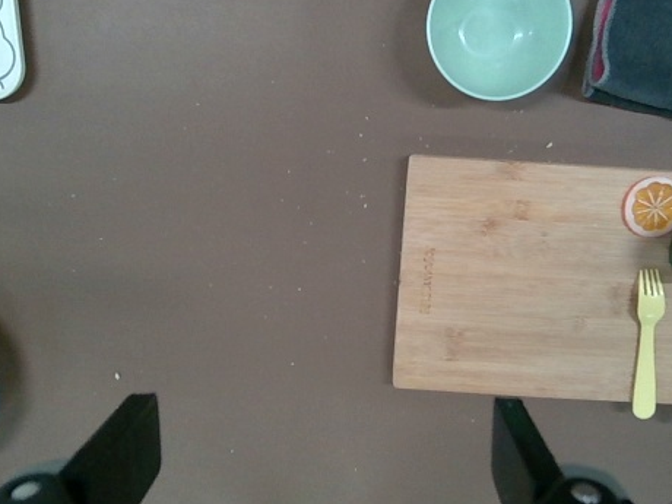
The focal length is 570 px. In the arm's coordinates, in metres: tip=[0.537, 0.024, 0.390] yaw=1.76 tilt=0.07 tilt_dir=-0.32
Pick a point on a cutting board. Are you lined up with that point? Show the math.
Cutting board: at (522, 260)
Where the gripper would land: (367, 195)
Gap right in the image: about 0.147 m
Gap up in the image: about -0.063 m
Image right, in the arm's axes = (cos(yaw), sin(yaw)) = (cos(1.76), sin(1.76)) = (-0.188, 0.982)
Image up, in the arm's axes = (-sin(yaw), cos(yaw)) = (-0.982, -0.188)
Move = gap right * image right + gap up * image up = 0.147 * (-0.188, 0.982) + (-0.063) * (-0.982, -0.188) = (0.034, 0.156) m
New position = tip + move = (0.537, 0.024) + (0.034, 0.156) = (0.571, 0.180) m
Length of the move = sqrt(0.034^2 + 0.156^2) = 0.160 m
Lined up (within 0.02 m)? 0.160 >= 0.02, so no
